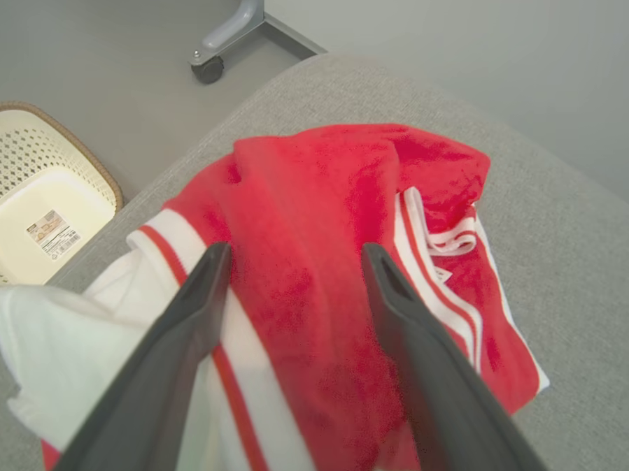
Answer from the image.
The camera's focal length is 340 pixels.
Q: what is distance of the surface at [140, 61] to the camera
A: I'd estimate 72.5 cm.
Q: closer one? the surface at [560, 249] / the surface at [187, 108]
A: The surface at [560, 249] is closer.
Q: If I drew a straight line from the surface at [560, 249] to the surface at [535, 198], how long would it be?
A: Roughly 3.8 cm in a straight line.
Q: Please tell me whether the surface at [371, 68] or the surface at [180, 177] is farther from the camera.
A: The surface at [371, 68] is farther.
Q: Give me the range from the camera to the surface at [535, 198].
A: Approximately 23.8 cm.
